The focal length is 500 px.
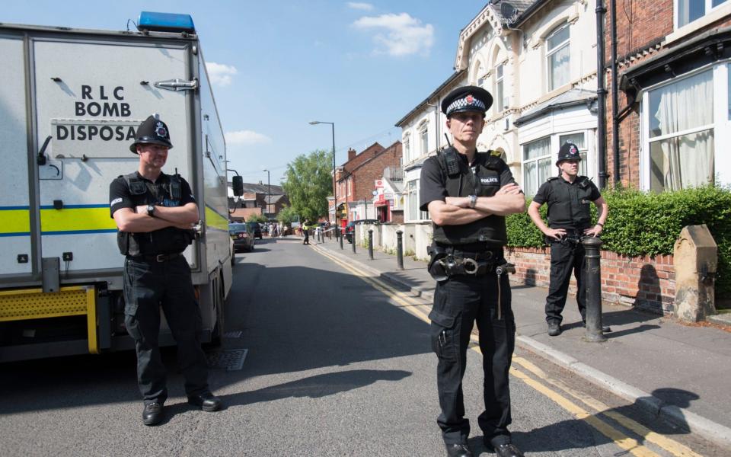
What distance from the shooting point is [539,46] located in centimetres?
1386

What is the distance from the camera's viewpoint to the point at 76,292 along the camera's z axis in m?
4.19

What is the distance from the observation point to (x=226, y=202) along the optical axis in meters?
8.16

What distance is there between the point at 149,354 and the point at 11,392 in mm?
1767

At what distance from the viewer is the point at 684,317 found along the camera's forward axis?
6.12m

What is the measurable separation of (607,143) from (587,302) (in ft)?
21.3

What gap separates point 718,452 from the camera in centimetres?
311

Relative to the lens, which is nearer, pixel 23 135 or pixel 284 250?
pixel 23 135

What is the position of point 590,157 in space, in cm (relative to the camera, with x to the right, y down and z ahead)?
(509, -161, 1123)

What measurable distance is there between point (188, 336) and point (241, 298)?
20.7 feet

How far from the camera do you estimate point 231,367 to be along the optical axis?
5.14 m

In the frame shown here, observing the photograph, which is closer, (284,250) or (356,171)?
(284,250)

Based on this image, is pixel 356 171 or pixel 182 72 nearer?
pixel 182 72

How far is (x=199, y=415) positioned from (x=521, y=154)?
1293 centimetres

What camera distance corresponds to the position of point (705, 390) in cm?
395

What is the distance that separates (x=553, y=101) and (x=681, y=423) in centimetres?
966

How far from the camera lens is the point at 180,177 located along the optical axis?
4.05 metres

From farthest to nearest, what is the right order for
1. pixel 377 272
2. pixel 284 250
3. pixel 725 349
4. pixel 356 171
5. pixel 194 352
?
pixel 356 171
pixel 284 250
pixel 377 272
pixel 725 349
pixel 194 352

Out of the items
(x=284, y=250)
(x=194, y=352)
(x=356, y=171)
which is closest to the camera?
(x=194, y=352)

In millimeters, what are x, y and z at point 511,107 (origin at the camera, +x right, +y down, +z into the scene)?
(4469, -3699, 15234)

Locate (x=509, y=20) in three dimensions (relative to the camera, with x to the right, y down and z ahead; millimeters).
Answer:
(4411, -6367, 15195)

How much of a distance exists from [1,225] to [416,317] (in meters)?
5.36

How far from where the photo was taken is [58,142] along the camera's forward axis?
13.5 ft
